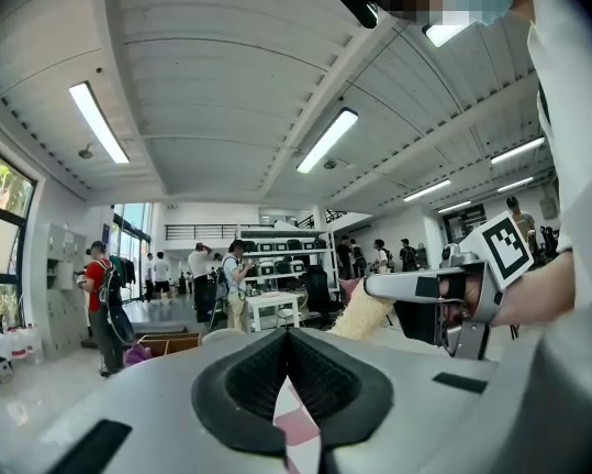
From where the picture was taken, point (341, 194) is about 4.01 m away.
Checking point (397, 193) against point (218, 143), the farther from the camera turns out to be point (397, 193).
Ranking point (366, 143) and point (328, 246) by depth, the farther comes out as point (328, 246).
From the viewpoint of this photo, point (288, 234) is 3.43 m away.
